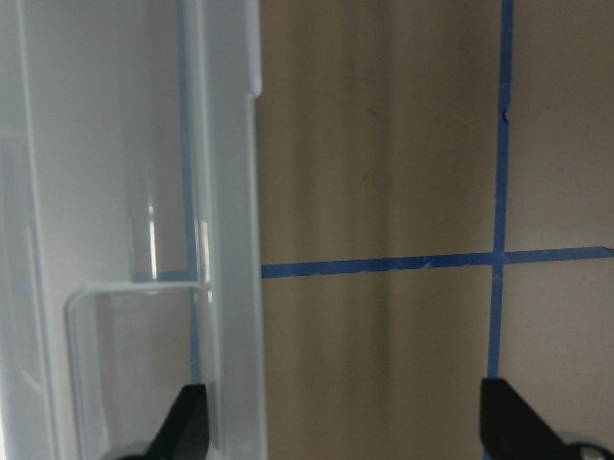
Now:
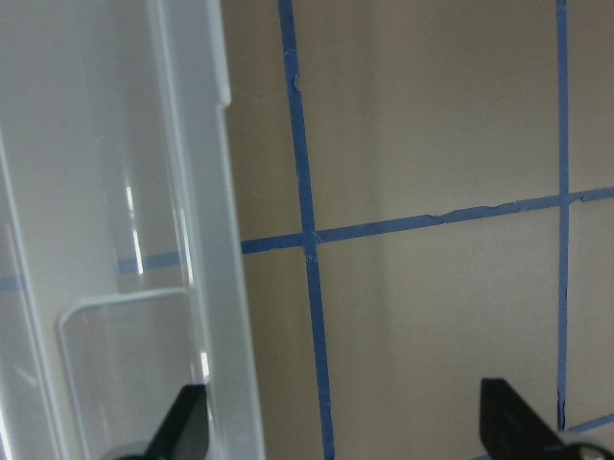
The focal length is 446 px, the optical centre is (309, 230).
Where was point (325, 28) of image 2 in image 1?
[537, 66]
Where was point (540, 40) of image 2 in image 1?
out of view
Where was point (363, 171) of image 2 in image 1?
[552, 199]
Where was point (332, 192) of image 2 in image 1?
[523, 216]
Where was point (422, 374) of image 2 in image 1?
[579, 401]
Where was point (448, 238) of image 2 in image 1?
out of view
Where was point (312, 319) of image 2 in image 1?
[490, 336]
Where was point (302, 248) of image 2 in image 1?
[490, 267]
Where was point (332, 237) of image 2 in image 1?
[518, 259]
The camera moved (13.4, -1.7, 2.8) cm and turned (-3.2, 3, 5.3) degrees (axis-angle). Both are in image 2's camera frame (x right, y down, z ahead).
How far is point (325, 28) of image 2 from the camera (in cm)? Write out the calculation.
Match in image 1: (537, 66)
Lens distortion: small
Without the rotation = (537, 66) rotated by (3.2, -3, -5.3) degrees = (496, 22)
Parallax in x = 496 - 325 = 171 px
Pixels from centre = 496 - 309 = 187 px
Depth = (focal length * move right - pixels from centre * move ahead) / parallax = (446 * 13.4 - 187 * 2.8) / 171 = (5976.4 - 523.6) / 171 = 5452.8 / 171 = 31.9 cm
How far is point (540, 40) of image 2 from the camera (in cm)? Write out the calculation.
Match in image 1: out of view, so can't triangulate
Depth ≈ 36.5 cm
